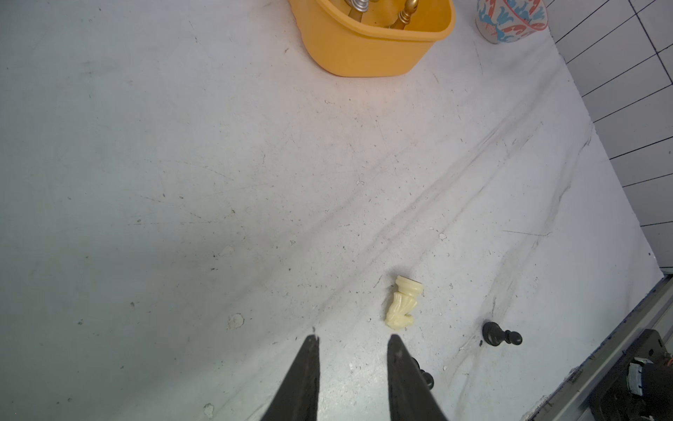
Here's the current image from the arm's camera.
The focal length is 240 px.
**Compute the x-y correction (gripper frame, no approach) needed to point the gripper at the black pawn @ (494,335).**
Go 5.6 inches right and 4.7 inches down.

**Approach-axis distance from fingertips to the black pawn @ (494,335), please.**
I'd say 3.7 inches.

